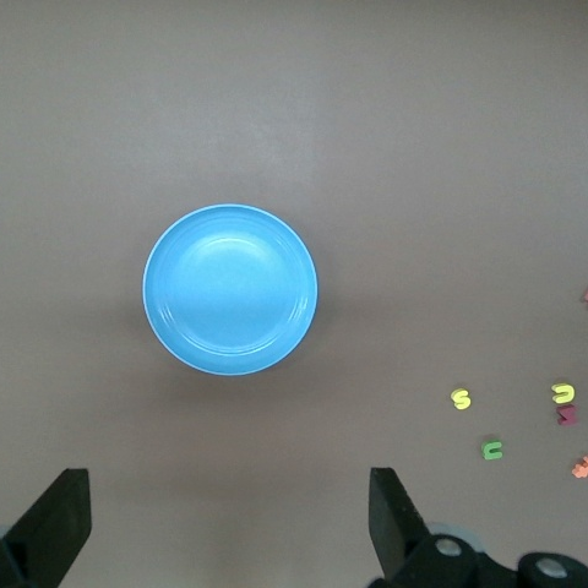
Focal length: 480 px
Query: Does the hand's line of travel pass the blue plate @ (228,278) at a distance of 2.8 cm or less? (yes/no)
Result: no
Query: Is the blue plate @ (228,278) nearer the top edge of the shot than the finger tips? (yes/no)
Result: Yes.
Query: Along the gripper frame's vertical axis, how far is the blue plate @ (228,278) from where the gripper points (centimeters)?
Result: Shift 5.2 cm up.
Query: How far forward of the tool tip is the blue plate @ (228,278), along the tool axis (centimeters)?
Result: It's 40.0 cm.
